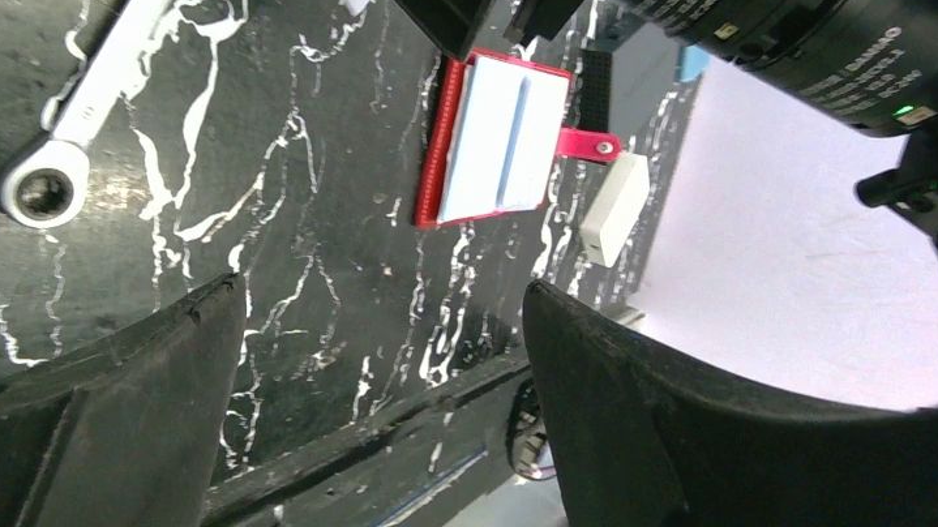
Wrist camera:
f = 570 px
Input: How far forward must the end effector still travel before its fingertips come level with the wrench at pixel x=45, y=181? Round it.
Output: Along the tool axis, the wrench at pixel x=45, y=181 sits beyond the tool tip by 3 centimetres.
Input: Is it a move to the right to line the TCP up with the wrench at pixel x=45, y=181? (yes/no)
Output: No.
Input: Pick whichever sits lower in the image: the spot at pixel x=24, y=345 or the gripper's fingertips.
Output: In the image, the spot at pixel x=24, y=345 appears lower than the gripper's fingertips.
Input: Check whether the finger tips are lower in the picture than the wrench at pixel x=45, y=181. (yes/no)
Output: Yes.
